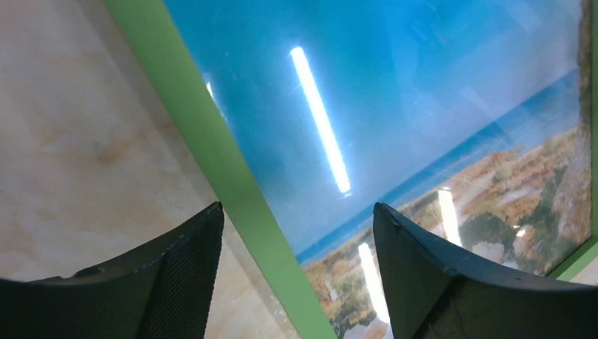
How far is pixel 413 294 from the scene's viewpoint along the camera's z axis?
3.82 inches

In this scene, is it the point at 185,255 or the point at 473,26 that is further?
the point at 473,26

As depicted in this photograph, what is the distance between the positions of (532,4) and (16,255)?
34.5 centimetres

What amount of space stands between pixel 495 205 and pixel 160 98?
26.4cm

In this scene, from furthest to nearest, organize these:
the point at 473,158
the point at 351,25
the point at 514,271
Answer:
the point at 473,158, the point at 351,25, the point at 514,271

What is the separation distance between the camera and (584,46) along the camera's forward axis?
0.262 meters

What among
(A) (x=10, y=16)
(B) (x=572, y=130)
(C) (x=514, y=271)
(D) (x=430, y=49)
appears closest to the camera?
(C) (x=514, y=271)

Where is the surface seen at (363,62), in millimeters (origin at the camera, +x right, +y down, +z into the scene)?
(37, -61, 184)

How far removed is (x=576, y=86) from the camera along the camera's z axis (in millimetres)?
271

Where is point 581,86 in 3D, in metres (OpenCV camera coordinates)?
(0.241, -0.071, 0.274)

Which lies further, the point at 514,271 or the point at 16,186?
the point at 16,186

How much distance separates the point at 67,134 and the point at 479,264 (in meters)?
0.167

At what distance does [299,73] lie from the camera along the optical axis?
17.1 centimetres

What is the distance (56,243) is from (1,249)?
2.0cm

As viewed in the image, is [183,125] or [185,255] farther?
[183,125]

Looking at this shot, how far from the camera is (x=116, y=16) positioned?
0.461ft

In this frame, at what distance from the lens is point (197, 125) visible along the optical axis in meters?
0.161

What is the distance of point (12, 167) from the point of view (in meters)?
0.140

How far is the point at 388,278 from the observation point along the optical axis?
124mm

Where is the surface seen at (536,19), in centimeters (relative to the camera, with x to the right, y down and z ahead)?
(17.2, -10.9, 23.3)

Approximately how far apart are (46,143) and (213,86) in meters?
0.078

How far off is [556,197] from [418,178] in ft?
0.576

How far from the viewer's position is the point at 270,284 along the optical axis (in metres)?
0.197
